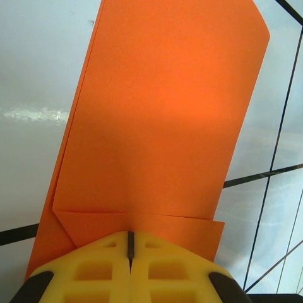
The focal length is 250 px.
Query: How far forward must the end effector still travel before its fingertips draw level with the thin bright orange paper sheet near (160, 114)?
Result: 19 millimetres
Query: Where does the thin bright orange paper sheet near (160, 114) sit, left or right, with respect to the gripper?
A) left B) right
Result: B
